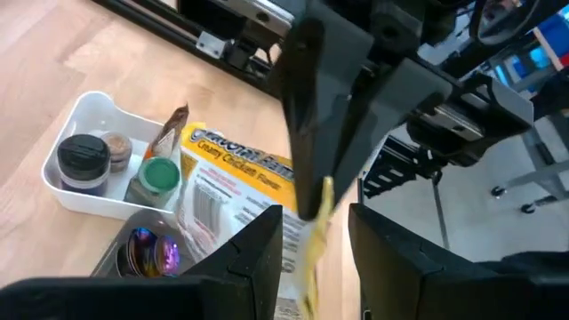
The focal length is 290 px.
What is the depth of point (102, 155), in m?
0.299
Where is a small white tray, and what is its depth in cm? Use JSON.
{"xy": [98, 118], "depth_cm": 39.6}
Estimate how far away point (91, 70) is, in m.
0.449
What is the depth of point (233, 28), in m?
0.157
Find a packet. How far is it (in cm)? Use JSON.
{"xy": [237, 178], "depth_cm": 14.9}
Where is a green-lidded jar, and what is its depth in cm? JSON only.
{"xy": [153, 185], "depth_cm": 31.8}
